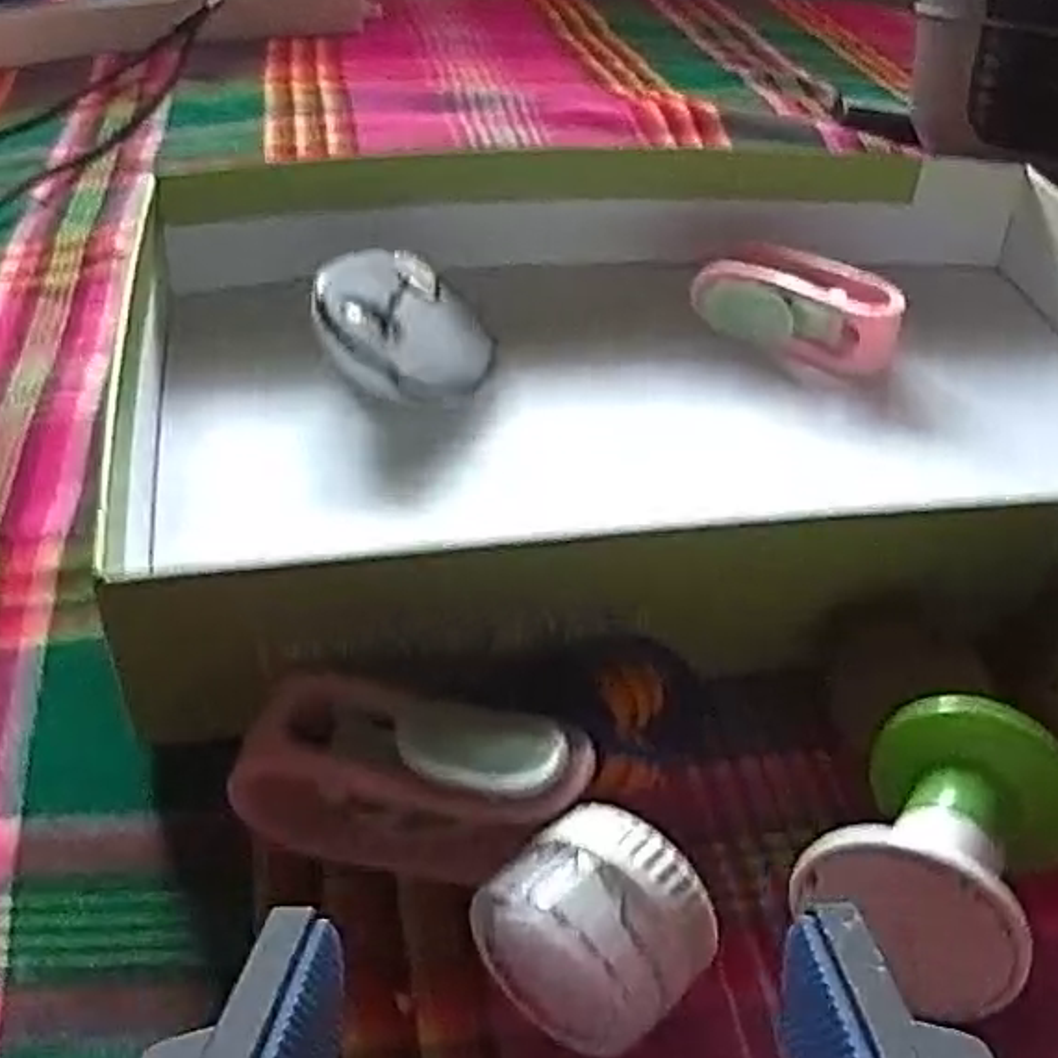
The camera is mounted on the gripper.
**If a tool sweeps the white cap at [595, 925] leftward in the camera image, does the white cap at [595, 925] get closer to the pink clip?
A: no
B: yes**
A

**Ranking the objects by how close they appear to the image's bottom edge, closest first, does the white cap at [595, 925] rank above the mouse?
A: yes
B: no**
A

**If the items were listed from top to bottom as they appear in the image, would the white cap at [595, 925] come before the mouse?
A: no
B: yes**
A

**If the mouse stays put and the white cap at [595, 925] is nudged so they touch, which way is the white cap at [595, 925] nudged, left or right, as the camera sees it?
A: right
B: left**
B

**If the image were flipped left-to-right, on which side of the mouse would the pink clip be, right or left?
A: left
B: right**
A

**Someone ordered these by distance from the lens, farthest first: the white cap at [595, 925], then the pink clip. Is that wrong or correct?
A: correct
B: wrong**
B

